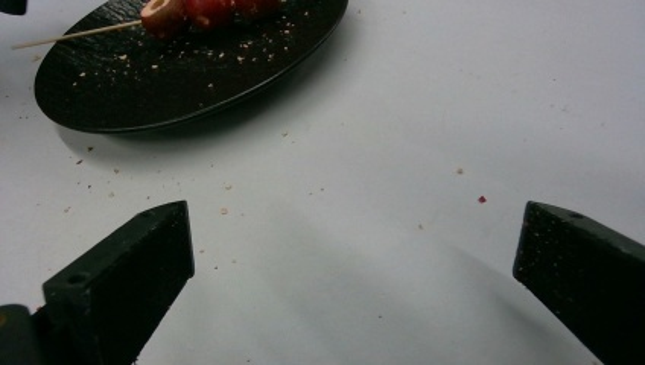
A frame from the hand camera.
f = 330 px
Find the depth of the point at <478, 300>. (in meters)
0.106 meters
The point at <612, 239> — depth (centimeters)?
6.3 centimeters
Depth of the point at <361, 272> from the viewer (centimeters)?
11.9 centimeters
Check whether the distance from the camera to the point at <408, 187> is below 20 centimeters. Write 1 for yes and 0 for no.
1
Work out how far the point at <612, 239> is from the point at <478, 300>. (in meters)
0.052 meters
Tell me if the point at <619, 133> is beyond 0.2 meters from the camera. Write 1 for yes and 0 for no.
0
